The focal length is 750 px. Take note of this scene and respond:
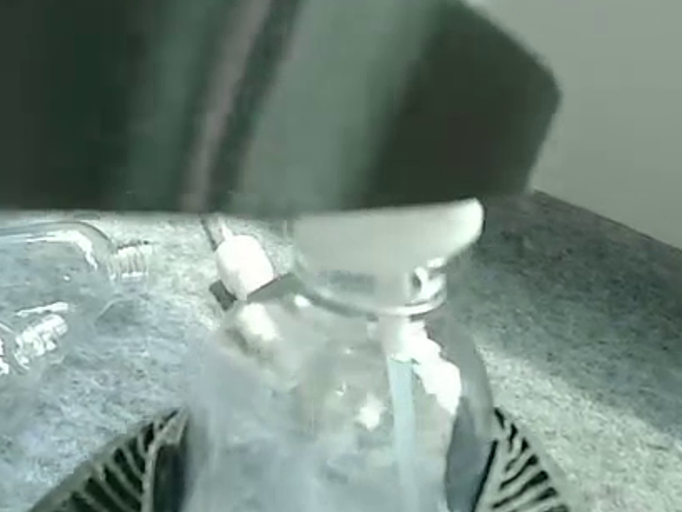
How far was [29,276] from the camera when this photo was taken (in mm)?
285

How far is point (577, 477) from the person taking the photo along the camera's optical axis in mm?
287

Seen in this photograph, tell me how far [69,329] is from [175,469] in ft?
0.64

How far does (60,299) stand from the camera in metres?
0.30

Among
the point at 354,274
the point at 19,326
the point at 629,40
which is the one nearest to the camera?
the point at 354,274

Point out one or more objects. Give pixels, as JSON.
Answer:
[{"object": "clear bottle", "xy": [320, 506]}]

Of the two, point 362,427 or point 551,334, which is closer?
point 362,427

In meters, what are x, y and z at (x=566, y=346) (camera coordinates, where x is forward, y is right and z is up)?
(0.354, 0.105, -0.042)

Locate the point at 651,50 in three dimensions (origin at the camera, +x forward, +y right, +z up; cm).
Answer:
(42.1, 16.8, 11.1)

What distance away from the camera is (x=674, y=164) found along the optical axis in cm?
43.8

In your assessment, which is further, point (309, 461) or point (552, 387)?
point (552, 387)

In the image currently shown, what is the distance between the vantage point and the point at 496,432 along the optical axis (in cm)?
11.7

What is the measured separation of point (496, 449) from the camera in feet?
0.38

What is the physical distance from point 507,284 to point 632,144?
0.423 feet

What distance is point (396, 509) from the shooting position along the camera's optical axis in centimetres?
11.2

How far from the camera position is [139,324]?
12.01 inches

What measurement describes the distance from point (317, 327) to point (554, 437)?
22.5 centimetres

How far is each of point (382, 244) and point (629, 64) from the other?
384 mm
